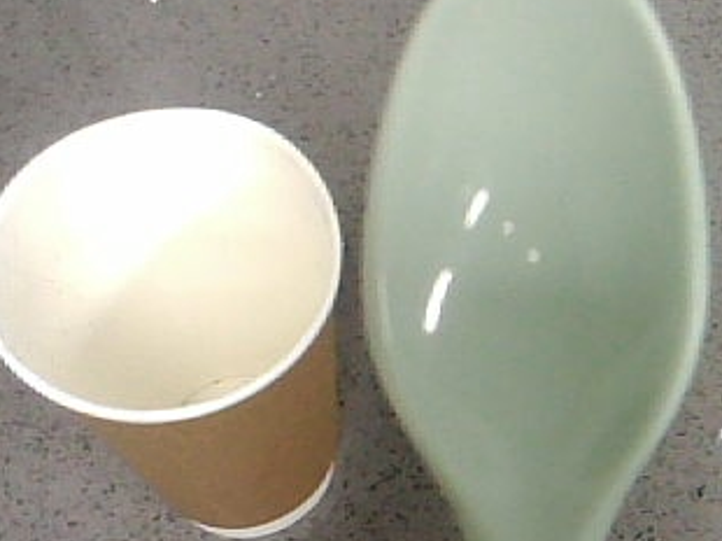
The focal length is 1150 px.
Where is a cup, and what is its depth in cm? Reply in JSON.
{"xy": [159, 262], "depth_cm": 33.3}
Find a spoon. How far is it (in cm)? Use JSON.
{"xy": [536, 255], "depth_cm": 14.5}
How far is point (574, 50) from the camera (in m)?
0.15
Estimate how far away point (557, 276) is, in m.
0.14
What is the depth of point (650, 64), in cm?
13.4
